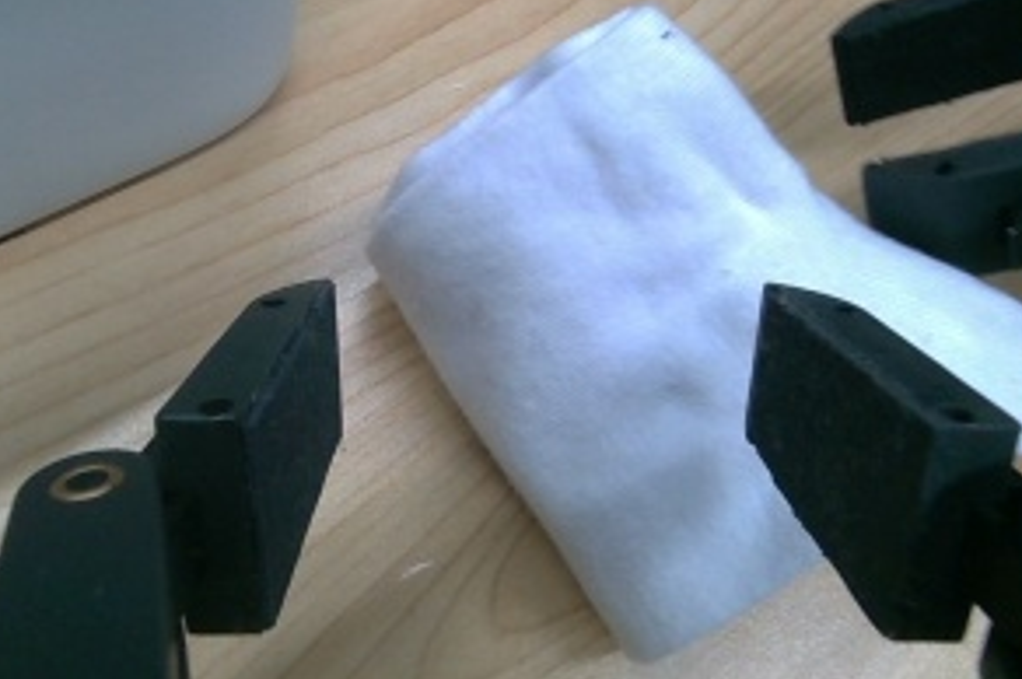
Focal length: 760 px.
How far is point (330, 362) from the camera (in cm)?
11.0
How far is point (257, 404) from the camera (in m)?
0.076
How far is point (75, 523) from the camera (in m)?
0.063
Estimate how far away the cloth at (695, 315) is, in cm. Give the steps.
Actual size ≈ 11.1 cm
Endpoints: (494, 453), (847, 213)
Size in pixels = √((847 − 494)² + (453 − 213)²) = 427 px
Depth = focal length × actual size ÷ size in pixels = 760 × 11.1 ÷ 427 = 19.8 cm
